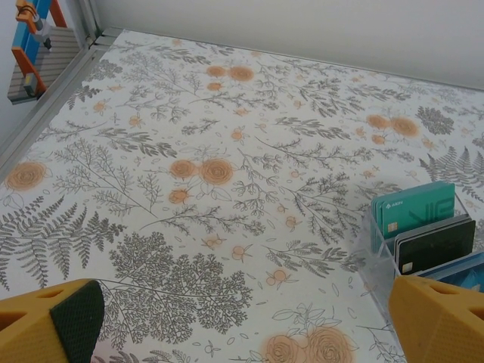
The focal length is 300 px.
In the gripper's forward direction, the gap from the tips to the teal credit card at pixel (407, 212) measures 17.2 cm.
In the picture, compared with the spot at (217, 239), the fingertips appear lower.
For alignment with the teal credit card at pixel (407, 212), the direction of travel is right.
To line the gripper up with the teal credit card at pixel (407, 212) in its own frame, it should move 15.5 cm right and 7.4 cm down.
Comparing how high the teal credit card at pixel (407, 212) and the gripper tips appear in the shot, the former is higher.
